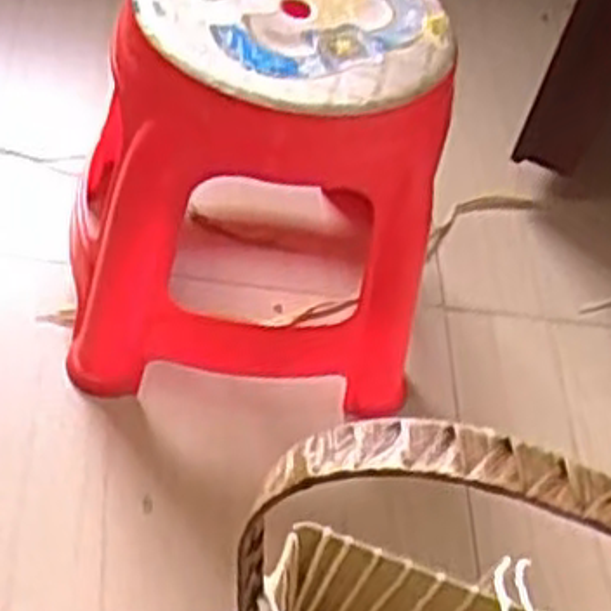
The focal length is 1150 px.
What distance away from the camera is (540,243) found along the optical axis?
51.90 inches

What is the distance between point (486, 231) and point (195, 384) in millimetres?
452

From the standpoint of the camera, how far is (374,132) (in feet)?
2.900

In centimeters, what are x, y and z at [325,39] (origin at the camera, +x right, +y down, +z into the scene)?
(1.6, -21.4, 94.0)

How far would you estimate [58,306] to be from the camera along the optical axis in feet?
3.593

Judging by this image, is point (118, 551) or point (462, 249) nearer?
point (118, 551)

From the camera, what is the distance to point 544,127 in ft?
4.523

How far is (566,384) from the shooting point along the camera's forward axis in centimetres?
121.2

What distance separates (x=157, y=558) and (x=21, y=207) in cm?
44.5

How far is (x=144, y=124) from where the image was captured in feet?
2.959

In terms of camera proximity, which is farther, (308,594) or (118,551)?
(118,551)

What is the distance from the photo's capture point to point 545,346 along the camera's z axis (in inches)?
48.44

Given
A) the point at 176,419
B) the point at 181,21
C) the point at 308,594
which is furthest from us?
the point at 176,419

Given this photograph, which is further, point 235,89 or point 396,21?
point 396,21

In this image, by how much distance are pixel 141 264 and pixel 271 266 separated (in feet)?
0.700

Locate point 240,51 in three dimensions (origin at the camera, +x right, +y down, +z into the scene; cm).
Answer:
(-5.1, -19.6, 89.6)

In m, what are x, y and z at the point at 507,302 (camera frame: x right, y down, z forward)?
(0.216, -0.002, 1.247)

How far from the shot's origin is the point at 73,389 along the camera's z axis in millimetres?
1057

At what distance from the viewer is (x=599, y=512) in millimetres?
526

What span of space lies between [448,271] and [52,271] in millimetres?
423

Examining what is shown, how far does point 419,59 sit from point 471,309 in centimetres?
36.6

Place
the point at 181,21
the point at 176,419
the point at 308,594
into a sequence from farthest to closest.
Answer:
the point at 176,419 → the point at 181,21 → the point at 308,594

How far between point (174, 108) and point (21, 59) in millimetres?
761
